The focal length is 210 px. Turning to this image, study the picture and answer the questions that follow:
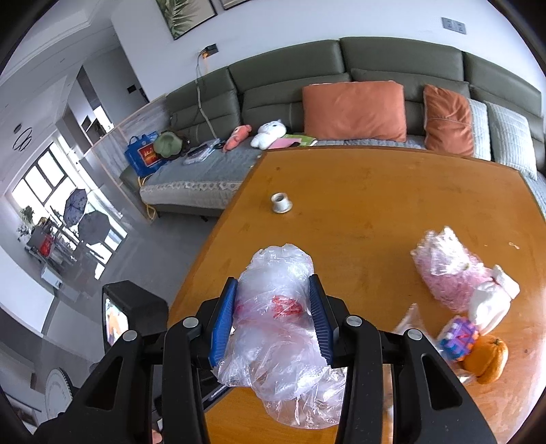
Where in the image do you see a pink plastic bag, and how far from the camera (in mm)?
(446,266), 164 mm

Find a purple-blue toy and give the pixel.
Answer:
(459, 336)

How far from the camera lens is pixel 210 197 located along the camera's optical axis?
1.070 meters

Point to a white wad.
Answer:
[491,300]

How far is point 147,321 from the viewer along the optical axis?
0.105 metres

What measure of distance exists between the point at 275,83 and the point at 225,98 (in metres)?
0.397

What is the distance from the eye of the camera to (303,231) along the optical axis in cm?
33.0

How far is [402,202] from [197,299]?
372mm

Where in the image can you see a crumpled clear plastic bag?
(276,307)

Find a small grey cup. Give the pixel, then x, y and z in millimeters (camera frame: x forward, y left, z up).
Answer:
(281,202), at (356, -13, 48)

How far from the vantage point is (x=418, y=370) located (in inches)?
1.75

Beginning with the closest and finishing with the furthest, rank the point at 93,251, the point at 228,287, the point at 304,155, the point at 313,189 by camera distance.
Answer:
the point at 228,287, the point at 313,189, the point at 304,155, the point at 93,251

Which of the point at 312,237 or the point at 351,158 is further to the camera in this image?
the point at 351,158

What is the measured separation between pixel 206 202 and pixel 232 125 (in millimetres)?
628

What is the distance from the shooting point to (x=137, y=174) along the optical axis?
144.4cm

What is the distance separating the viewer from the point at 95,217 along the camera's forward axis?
9.075 feet

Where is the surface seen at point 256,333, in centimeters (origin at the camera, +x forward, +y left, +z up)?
(9.6, 0.9, -5.2)

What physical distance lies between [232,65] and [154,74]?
1.014 metres

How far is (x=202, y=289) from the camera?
31.2 centimetres

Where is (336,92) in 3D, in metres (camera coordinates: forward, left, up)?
(0.855, -0.320, 0.696)

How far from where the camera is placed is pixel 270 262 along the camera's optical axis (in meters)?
0.122

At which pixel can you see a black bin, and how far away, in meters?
(133, 310), 0.097 meters

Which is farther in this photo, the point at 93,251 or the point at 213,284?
the point at 93,251
